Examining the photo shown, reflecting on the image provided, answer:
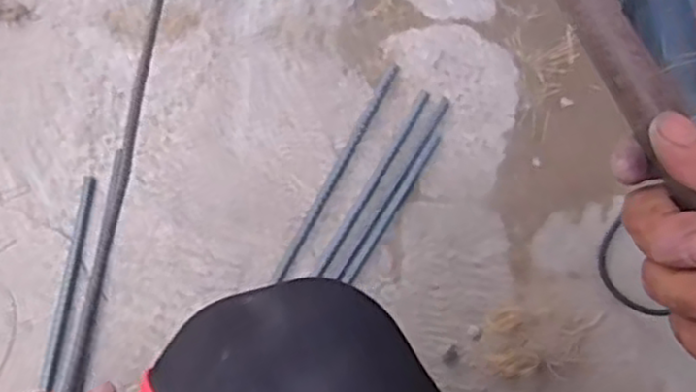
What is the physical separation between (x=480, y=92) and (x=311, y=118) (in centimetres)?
17.1

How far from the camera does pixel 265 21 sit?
794 mm

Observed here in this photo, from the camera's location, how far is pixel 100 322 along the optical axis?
738mm

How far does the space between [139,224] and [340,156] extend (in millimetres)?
200

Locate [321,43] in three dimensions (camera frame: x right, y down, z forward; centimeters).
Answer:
(-2.2, -15.9, 77.8)

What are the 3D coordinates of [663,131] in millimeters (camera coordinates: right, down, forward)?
(109, -22, 240)

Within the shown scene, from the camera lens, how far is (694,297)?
9.16 inches

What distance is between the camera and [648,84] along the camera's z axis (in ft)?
0.916

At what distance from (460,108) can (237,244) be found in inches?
9.92

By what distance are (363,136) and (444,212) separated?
0.369ft

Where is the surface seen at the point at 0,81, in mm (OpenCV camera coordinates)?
(-337, -117, 816)

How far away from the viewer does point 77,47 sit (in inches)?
32.16

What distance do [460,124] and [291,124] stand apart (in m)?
0.168

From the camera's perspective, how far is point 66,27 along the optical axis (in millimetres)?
823

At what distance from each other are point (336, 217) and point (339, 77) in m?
0.146

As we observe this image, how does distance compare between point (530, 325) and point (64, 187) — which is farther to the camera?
point (64, 187)

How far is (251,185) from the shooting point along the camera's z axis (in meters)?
0.748

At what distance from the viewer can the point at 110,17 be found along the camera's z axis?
2.692ft

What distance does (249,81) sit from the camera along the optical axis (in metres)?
0.776
